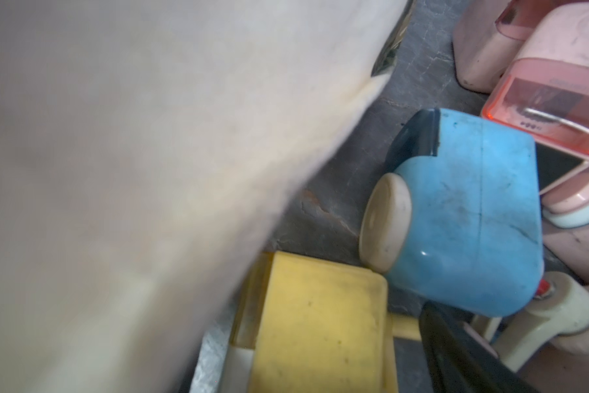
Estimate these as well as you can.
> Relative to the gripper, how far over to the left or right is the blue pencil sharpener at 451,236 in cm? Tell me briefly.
5.6 cm to the right, approximately.
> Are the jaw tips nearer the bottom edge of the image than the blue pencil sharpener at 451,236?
Yes.
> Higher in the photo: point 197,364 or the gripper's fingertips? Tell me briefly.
The gripper's fingertips are higher in the photo.
